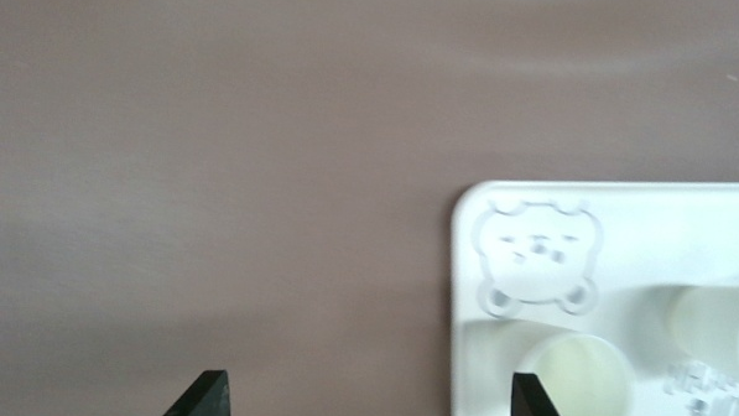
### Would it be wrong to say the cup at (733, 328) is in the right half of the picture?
no

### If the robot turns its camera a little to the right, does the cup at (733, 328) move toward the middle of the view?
yes

